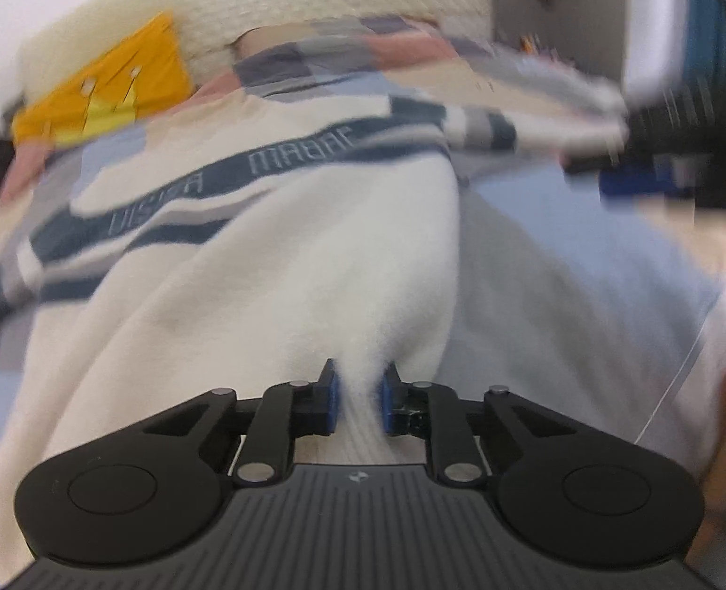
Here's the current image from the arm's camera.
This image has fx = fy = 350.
Guess how far point (634, 398) is from the lens. In millimeters, please. Reply in plain English. Roughly 160 mm from the viewpoint.
Estimate the true distance between point (488, 27) and point (512, 444). In millimeters, please. Reply in plain English. approx 1535 mm
Point (646, 409) is how far from point (279, 5) in millimeters? Reply in plain English. About 1257 mm, straight-line.
Depth estimate for point (512, 444), please. In millimeters, please. Reply in plain English. I'd estimate 70 mm.
camera to point (646, 409) distance pls
In millimeters, please. Reply in plain English. 153 mm from the camera.
